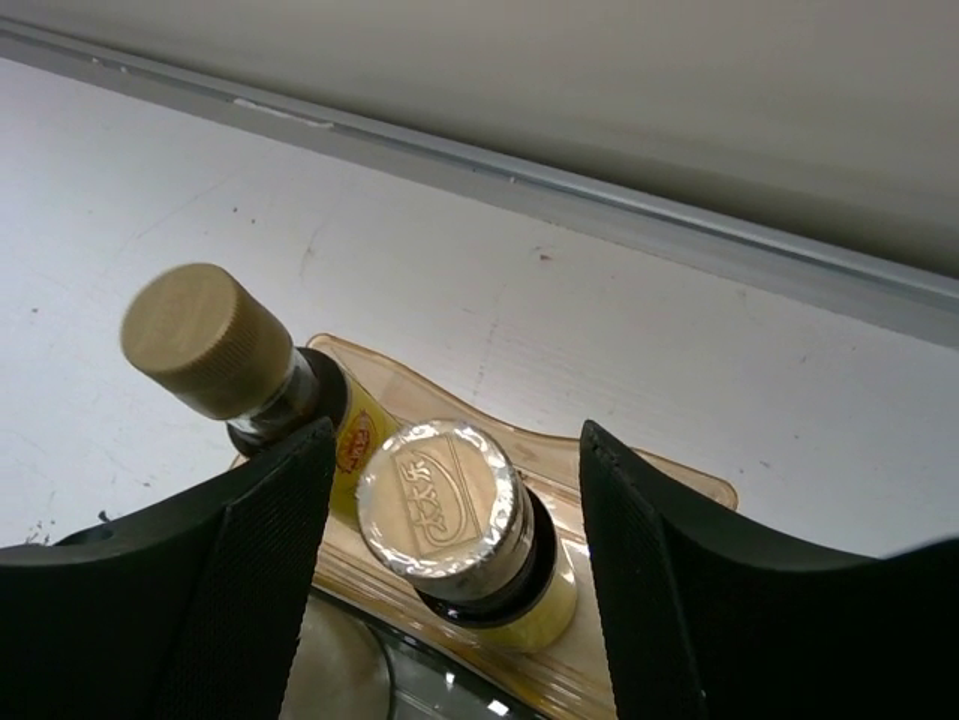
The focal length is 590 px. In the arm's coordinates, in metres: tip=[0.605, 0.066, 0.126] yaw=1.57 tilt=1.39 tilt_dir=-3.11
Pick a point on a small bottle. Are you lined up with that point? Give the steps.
Small bottle: pixel (451, 521)
Going straight down, the gripper lands at: (509, 532)
Offset right in the image ≈ 0.009 m (as if seen from straight overhead; perspective puts the point's pixel left of the landing spot)
Offset up in the image ≈ -0.033 m
Image right, in the arm's axes = (cos(yaw), sin(yaw)) = (cos(1.57), sin(1.57)) = (0.001, 1.000)
Image up, in the arm's axes = (-sin(yaw), cos(yaw)) = (-1.000, 0.001)
Move = offset right × image right + offset up × image up = 0.009 × (0.001, 1.000) + (-0.033) × (-1.000, 0.001) = (0.033, 0.009) m
New position = tip + move = (0.605, 0.066) + (0.033, 0.009) = (0.638, 0.075) m
Length of the move = √(0.033² + 0.009²) = 0.034 m
Lined up (within 0.02 m)? 0.034 ≥ 0.02, so no
